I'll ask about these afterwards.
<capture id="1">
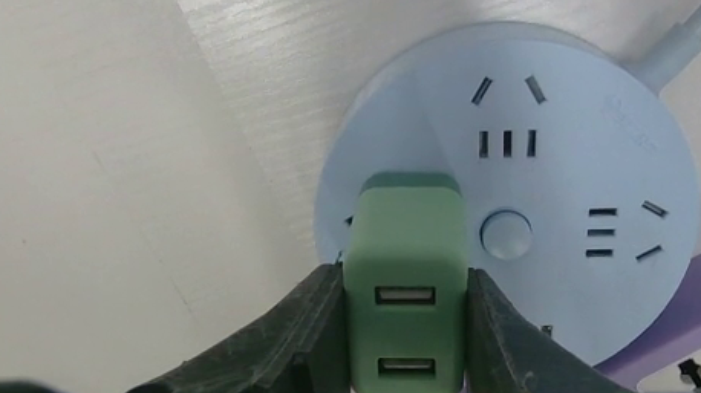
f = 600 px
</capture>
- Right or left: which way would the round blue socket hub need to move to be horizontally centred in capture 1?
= left
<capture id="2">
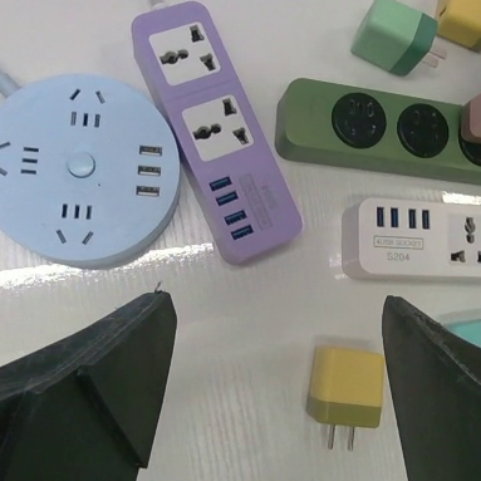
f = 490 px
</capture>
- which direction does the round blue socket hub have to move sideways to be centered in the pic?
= right
